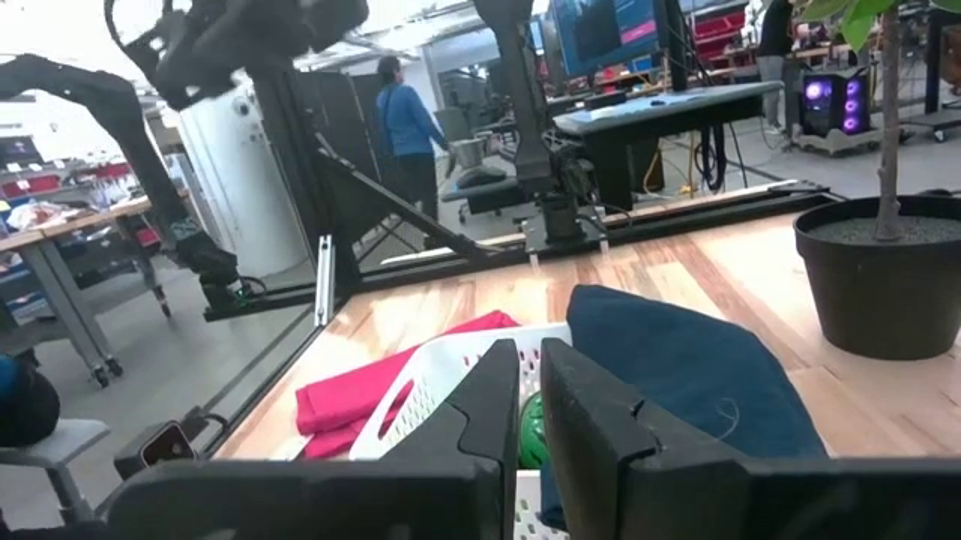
gripper lateral delta to the plant pot at (886, 285) = Right 27.5 centimeters.
the plant pot at (886, 285) forward separation from fingertips along the tool axis = 22.1 centimeters.
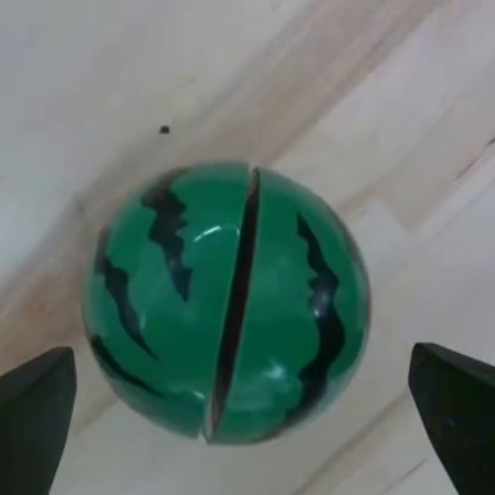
gripper lateral delta to the striped green round toy at (228, 291) = Left 0.5 centimeters.
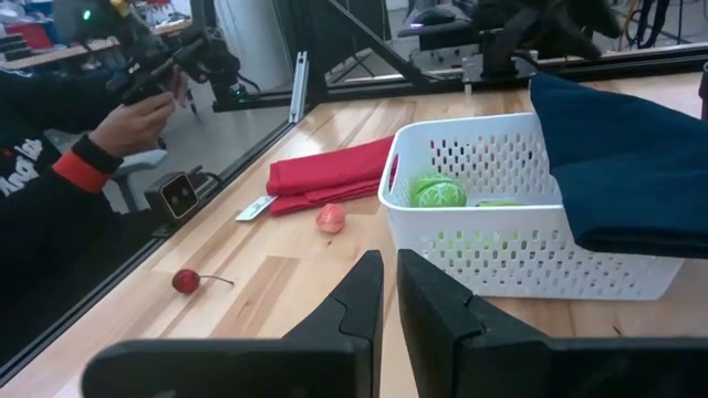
gripper lateral delta to the red cherry at (185, 280) = Left 16.0 centimeters.
